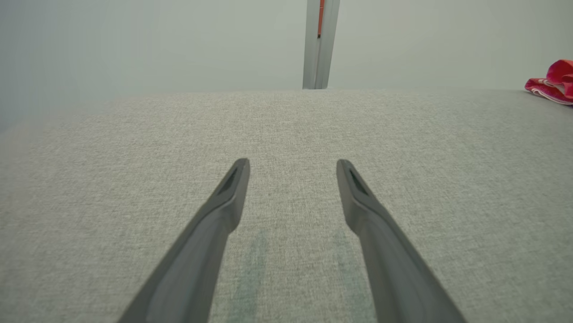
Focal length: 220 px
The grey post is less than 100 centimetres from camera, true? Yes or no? Yes.
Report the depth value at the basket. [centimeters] Not found.
